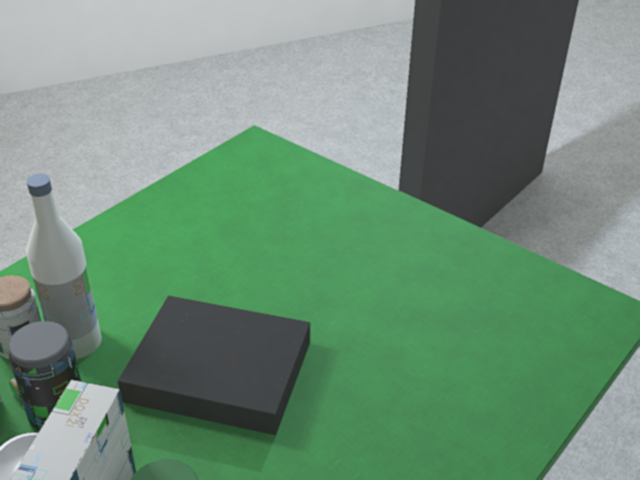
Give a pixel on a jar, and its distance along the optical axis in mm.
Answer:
[42, 367], 1083 mm

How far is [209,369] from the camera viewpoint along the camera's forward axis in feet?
3.917

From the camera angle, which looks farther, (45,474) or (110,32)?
(110,32)

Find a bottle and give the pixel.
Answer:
[60, 270]

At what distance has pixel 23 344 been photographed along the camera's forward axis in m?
1.093

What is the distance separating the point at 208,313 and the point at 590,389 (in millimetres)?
579

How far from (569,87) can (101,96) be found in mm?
1843

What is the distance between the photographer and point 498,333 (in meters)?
1.324

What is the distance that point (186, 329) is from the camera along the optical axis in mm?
1256

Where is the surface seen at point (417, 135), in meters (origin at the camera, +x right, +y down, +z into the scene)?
(0.241, -0.259, 2.082)

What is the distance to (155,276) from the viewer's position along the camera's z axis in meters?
1.419

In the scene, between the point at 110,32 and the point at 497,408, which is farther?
the point at 110,32

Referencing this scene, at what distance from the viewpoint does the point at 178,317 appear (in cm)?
127.6

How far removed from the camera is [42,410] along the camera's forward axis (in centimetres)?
112.5

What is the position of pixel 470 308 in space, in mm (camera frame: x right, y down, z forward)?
(245, 111, 1368)

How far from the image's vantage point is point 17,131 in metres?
3.040

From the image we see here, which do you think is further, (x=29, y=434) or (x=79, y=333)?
(x=79, y=333)

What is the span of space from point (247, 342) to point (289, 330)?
0.066 meters

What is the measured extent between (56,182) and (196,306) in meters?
1.671
